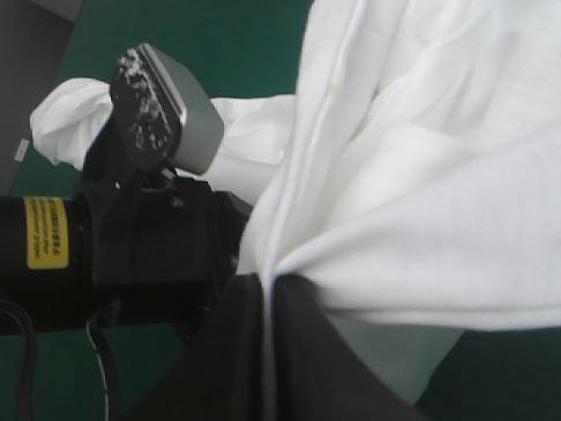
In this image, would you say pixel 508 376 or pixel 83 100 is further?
pixel 83 100

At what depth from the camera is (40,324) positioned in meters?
0.23

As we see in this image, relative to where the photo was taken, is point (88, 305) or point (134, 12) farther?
point (134, 12)

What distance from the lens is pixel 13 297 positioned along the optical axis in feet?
0.72

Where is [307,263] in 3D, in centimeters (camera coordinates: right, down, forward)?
(0.6, 1.1, 11.9)

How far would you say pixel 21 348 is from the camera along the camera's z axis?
57.0 cm

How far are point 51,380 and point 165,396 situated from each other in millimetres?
493

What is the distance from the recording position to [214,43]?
48.7 centimetres

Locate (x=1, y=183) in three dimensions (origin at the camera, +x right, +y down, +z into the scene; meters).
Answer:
(-0.937, -0.089, 1.891)

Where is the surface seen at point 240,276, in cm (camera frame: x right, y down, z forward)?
(-0.8, 1.3, 11.7)

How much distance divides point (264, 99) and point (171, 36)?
0.17 metres

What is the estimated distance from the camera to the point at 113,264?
8.83 inches

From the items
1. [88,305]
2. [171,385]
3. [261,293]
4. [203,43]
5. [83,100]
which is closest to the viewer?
[171,385]

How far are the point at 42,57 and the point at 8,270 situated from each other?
6.021ft

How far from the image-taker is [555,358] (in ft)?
0.85

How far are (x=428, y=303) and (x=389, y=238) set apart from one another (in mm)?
16

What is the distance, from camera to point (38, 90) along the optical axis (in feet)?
6.11

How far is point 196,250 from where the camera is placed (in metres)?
0.24

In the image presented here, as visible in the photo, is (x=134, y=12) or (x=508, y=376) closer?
(x=508, y=376)

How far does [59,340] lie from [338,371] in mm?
496

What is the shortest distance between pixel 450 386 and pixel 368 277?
18.7 centimetres

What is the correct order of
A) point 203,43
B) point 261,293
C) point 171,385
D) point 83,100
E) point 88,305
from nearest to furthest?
point 171,385 < point 261,293 < point 88,305 < point 83,100 < point 203,43

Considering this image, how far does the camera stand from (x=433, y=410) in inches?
11.31
